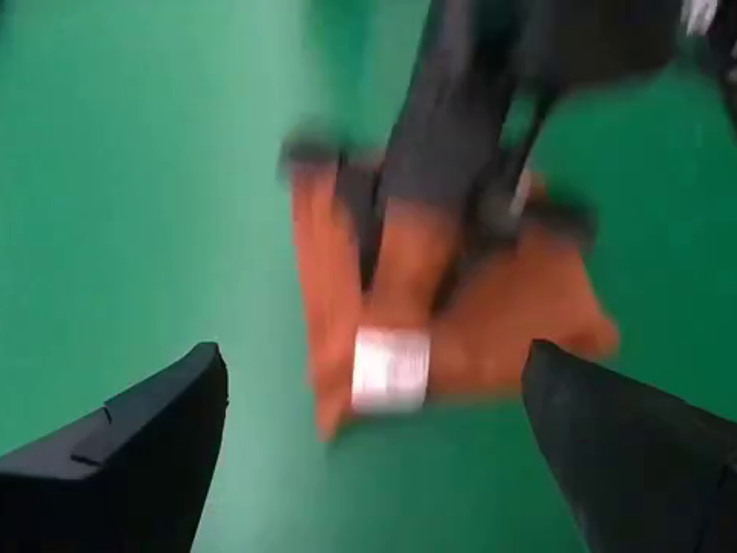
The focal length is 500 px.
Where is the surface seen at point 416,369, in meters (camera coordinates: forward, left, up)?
(0.313, -0.030, -0.058)

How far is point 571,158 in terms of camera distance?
44.1 centimetres

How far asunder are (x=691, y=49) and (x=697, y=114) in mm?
80

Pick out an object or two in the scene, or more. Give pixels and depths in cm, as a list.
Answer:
- towel [449, 321]: 32.8 cm

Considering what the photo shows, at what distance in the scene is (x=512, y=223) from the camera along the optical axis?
286 millimetres

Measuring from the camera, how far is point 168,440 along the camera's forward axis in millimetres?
72

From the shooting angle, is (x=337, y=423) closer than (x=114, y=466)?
No

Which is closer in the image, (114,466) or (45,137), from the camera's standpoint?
(114,466)

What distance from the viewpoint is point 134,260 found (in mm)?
373

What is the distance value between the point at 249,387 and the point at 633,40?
0.288 m

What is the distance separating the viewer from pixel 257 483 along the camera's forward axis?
1.045 feet

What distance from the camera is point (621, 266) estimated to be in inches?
15.73

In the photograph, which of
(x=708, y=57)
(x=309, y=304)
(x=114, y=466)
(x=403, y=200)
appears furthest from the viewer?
(x=708, y=57)

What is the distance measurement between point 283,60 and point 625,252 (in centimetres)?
34.4

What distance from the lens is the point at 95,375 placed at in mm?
336

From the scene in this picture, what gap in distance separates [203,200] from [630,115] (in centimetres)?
38.5

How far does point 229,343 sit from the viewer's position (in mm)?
354

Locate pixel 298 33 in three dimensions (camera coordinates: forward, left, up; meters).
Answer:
(0.486, 0.069, 0.240)
